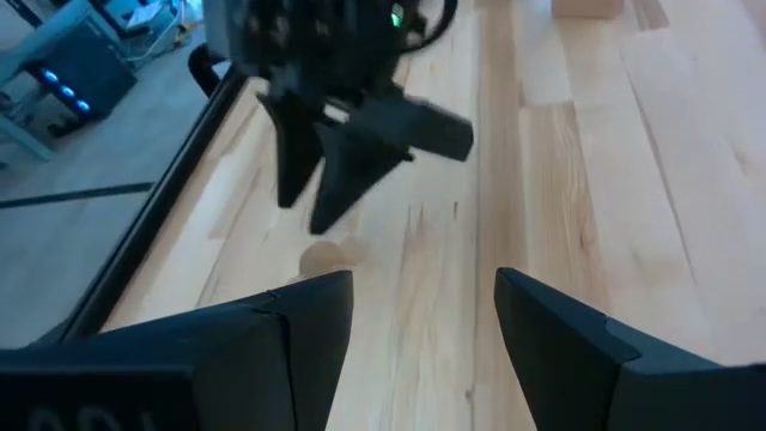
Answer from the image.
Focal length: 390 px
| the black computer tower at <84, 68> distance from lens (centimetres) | 277.1 |
